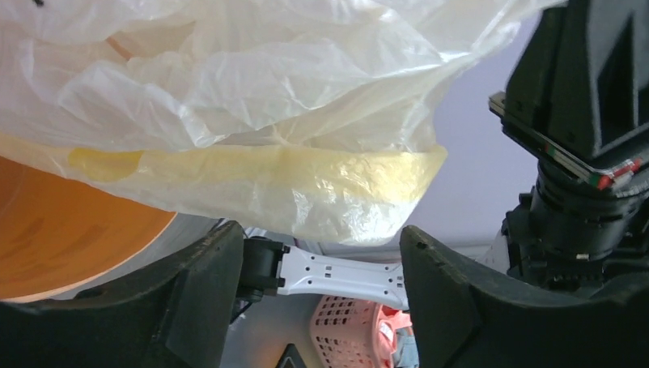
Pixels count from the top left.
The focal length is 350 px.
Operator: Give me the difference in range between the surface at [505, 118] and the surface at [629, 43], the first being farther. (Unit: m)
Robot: 0.056 metres
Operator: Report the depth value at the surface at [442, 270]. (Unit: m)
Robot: 0.092 metres
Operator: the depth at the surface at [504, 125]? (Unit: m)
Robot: 0.188 metres
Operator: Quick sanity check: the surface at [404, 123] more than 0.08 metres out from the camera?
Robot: yep
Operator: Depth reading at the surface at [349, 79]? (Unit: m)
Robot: 0.133 metres
